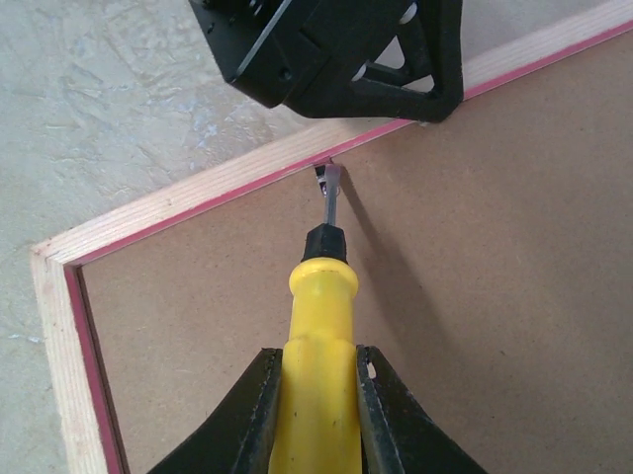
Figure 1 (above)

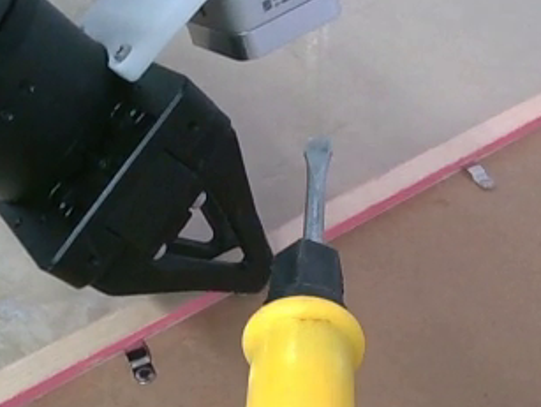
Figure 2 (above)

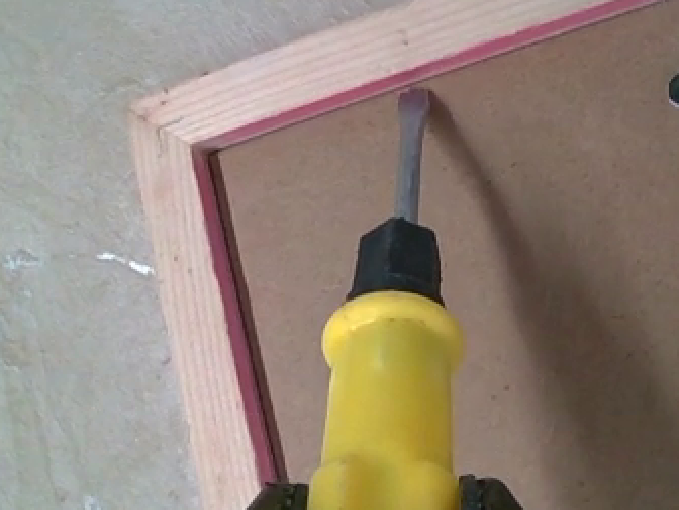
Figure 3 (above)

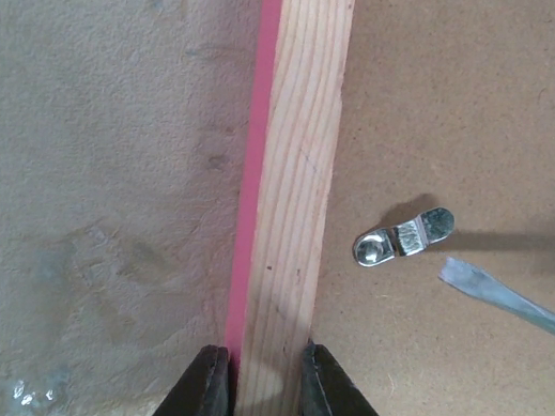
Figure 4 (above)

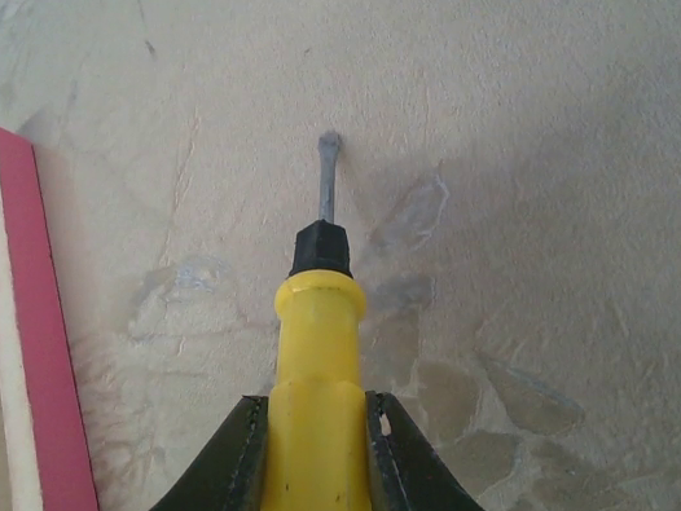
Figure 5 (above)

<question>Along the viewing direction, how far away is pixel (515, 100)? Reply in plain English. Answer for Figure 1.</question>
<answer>The camera sees pixel (515, 100) at a depth of 168 millimetres.</answer>
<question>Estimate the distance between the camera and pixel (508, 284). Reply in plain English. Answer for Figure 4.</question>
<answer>From the look of it, pixel (508, 284) is 105 millimetres from the camera.</answer>
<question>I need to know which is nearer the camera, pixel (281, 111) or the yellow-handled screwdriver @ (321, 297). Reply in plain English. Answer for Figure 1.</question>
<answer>Looking at pixel (281, 111) and the yellow-handled screwdriver @ (321, 297), what sits nearer the lens is the yellow-handled screwdriver @ (321, 297).</answer>
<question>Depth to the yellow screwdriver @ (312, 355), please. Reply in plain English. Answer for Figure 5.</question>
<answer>The depth of the yellow screwdriver @ (312, 355) is 91 millimetres.</answer>
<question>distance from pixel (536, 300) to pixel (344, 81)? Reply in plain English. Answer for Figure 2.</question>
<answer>Going straight from pixel (536, 300) to pixel (344, 81) covers 181 millimetres.</answer>
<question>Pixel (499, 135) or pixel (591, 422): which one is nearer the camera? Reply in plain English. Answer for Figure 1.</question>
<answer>The nearer to the camera, of pixel (499, 135) and pixel (591, 422), is pixel (591, 422).</answer>
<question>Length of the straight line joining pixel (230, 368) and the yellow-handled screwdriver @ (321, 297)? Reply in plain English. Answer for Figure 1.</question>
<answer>The straight-line distance between pixel (230, 368) and the yellow-handled screwdriver @ (321, 297) is 74 millimetres.</answer>
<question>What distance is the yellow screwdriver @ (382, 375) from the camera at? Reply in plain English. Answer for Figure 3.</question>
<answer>The camera is separated from the yellow screwdriver @ (382, 375) by 95 millimetres.</answer>
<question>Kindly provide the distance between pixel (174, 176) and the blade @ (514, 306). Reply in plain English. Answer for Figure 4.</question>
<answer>The Euclidean distance from pixel (174, 176) to the blade @ (514, 306) measures 89 millimetres.</answer>
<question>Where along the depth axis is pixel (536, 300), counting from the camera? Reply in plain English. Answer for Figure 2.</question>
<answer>The distance from the camera to pixel (536, 300) is 271 millimetres.</answer>
